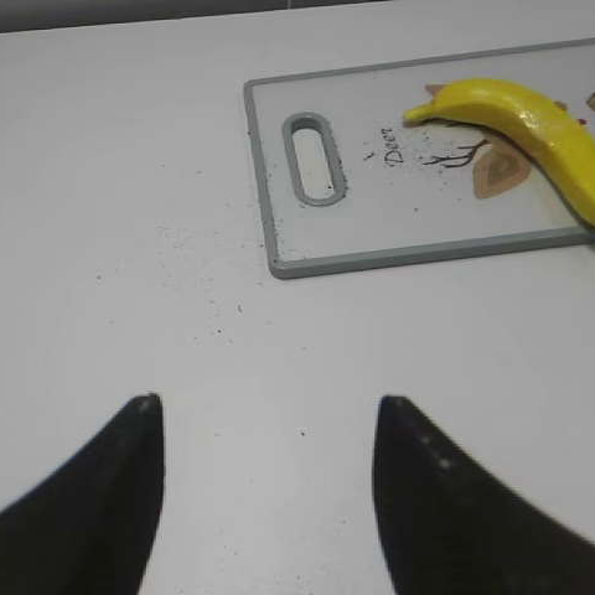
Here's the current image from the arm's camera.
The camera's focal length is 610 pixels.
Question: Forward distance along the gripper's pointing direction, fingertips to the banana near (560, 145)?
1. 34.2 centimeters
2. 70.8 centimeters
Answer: 1

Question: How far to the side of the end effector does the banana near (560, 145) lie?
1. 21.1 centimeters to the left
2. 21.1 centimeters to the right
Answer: 2

